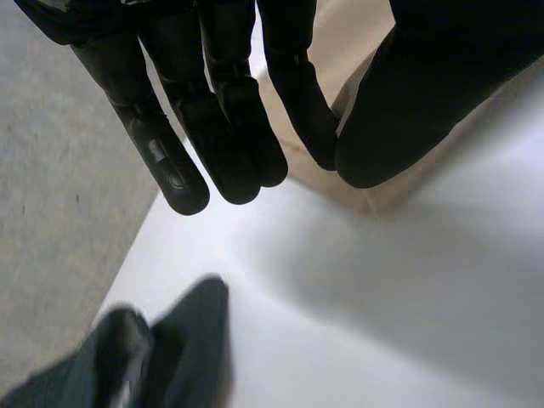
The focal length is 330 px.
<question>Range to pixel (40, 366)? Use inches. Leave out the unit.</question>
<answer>18.5</answer>
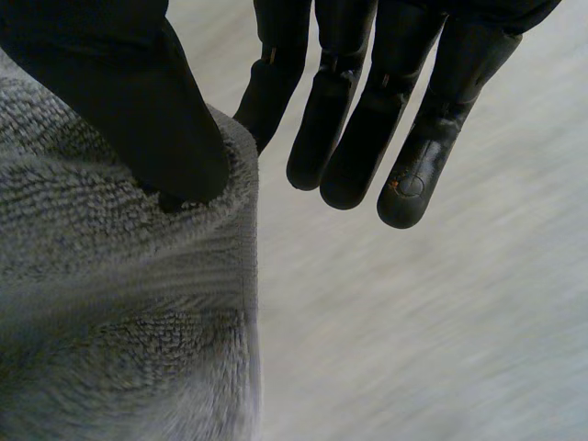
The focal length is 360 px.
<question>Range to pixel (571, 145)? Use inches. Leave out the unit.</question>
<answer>20.6</answer>
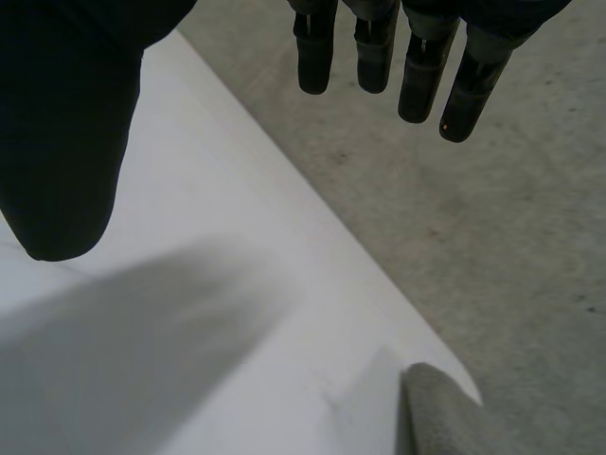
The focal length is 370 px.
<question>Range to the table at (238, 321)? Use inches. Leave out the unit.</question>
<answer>10.5</answer>
